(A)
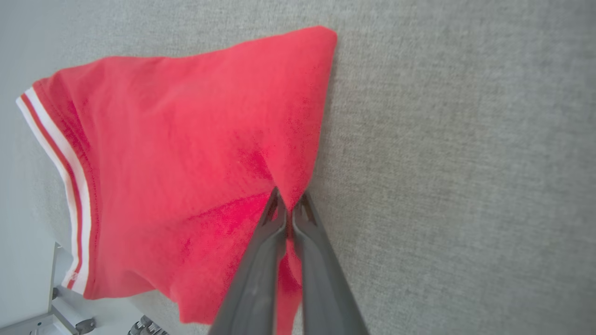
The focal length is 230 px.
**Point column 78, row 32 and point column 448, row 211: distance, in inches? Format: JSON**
{"answer_in": 14}

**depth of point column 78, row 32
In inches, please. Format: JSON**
{"answer_in": 9}

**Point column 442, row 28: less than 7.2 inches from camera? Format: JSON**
{"answer": true}

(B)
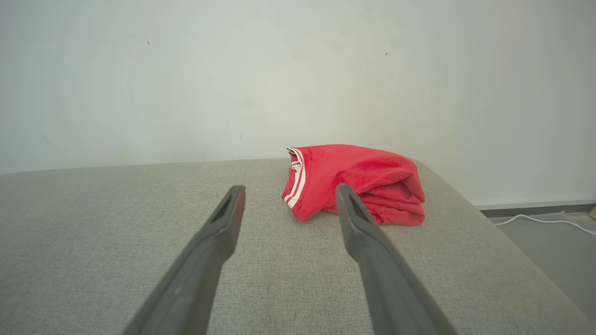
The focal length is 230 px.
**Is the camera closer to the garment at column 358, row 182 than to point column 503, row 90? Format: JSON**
{"answer": true}

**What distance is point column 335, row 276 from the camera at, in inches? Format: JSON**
{"answer_in": 10}

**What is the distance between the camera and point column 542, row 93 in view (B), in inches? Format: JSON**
{"answer_in": 23}

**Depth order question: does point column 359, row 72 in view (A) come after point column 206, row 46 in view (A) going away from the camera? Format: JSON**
{"answer": false}

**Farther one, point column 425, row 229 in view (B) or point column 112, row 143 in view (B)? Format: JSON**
{"answer": "point column 112, row 143 in view (B)"}

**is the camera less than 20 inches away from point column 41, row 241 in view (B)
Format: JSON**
{"answer": true}

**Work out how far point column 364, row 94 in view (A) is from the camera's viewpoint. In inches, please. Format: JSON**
{"answer_in": 4}

